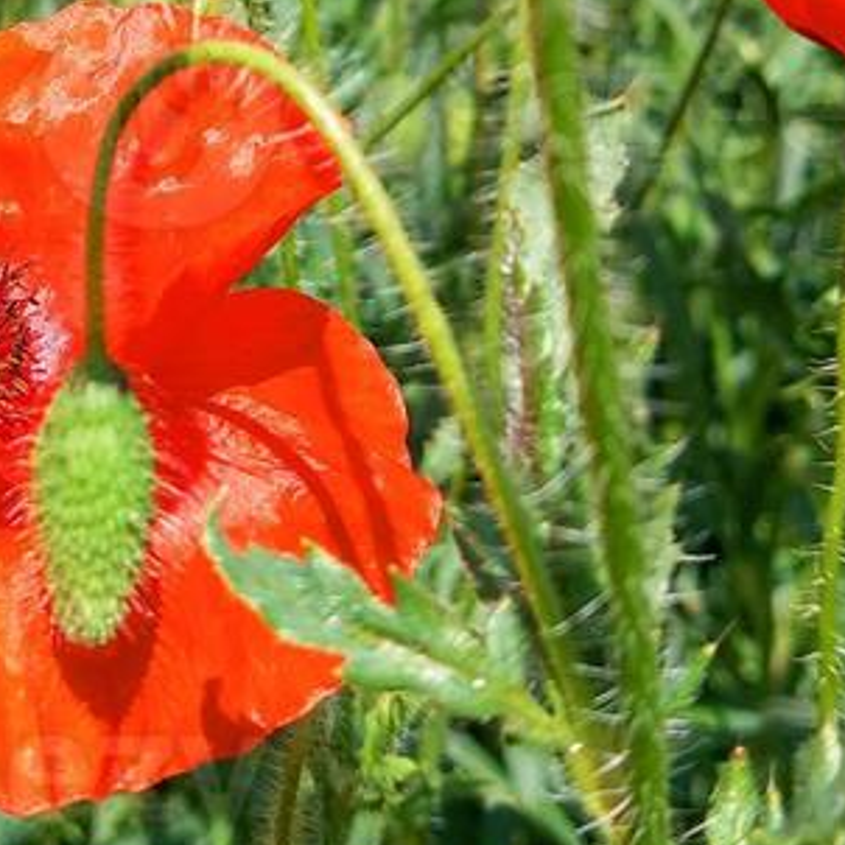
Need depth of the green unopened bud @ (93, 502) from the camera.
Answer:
20.7 cm
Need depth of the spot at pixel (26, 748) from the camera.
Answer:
21.8 cm
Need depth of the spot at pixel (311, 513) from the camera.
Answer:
23.2 cm
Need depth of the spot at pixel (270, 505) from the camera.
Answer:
23.4 cm
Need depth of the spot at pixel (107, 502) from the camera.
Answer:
20.7 cm
